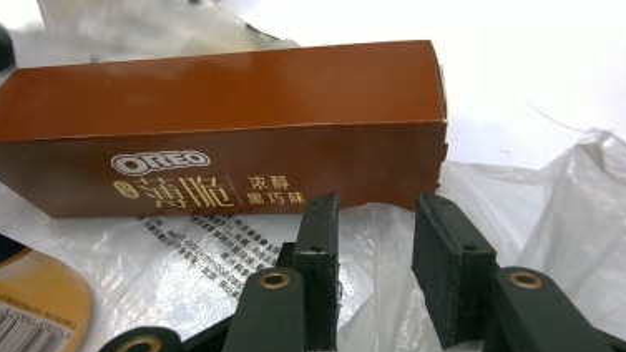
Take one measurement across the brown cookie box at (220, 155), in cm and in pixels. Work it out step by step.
Actual size: about 6.7 cm
Endpoints: (217, 55), (223, 212)
Size in pixels = sqrt((223 - 217)^2 + (212 - 55)^2) = 157 px
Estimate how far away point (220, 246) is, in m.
0.16
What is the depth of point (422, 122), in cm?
10.4
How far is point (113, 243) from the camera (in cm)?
16.2
